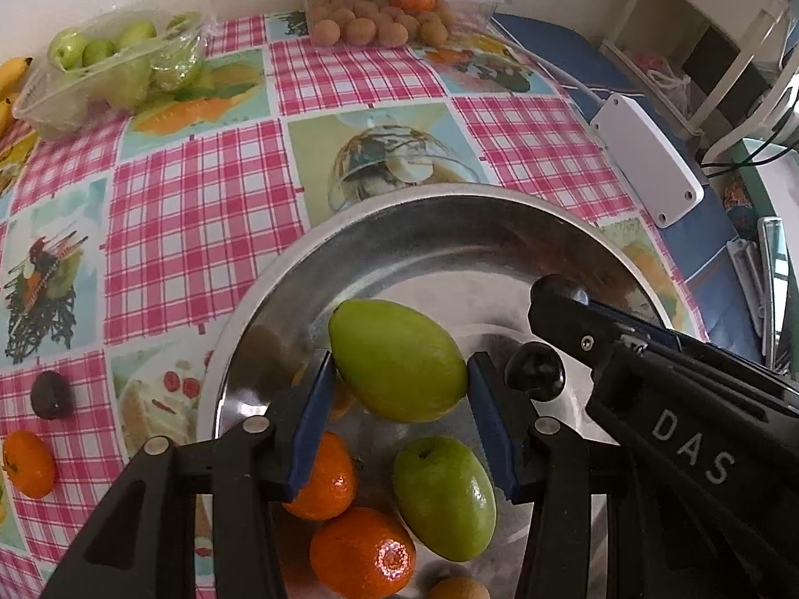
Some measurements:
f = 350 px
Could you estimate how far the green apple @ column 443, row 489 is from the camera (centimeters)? Approx. 10.1 cm
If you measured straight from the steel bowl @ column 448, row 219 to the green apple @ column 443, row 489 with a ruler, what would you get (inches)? Approx. 4.5 in
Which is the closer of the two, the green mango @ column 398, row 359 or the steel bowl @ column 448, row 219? The green mango
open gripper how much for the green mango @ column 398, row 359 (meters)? Approx. 0.036 m
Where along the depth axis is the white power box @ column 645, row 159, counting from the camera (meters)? Approx. 0.217 m
